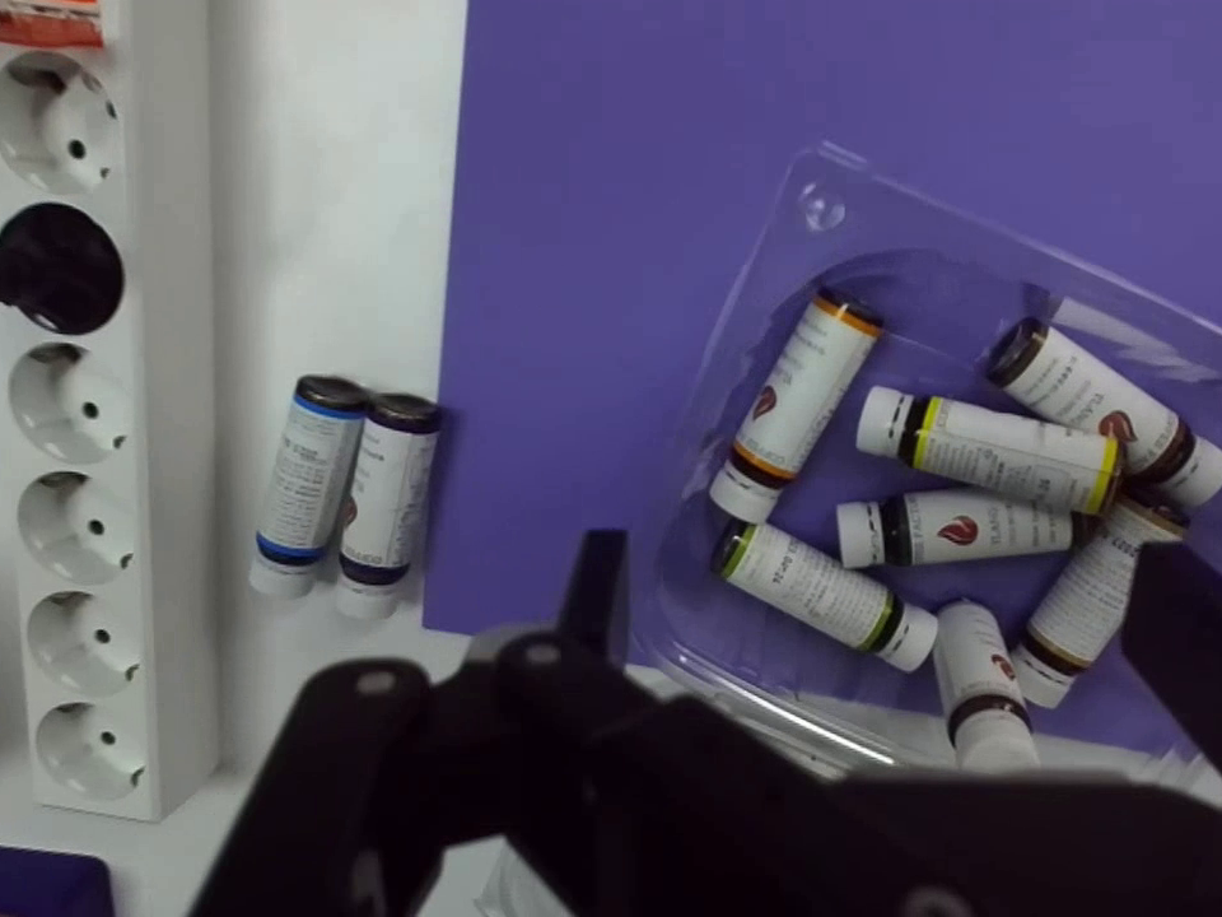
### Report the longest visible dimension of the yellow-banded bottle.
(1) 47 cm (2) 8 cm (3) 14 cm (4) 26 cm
2

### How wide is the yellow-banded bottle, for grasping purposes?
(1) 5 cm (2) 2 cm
2

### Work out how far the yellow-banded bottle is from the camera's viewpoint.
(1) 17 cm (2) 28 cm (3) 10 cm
2

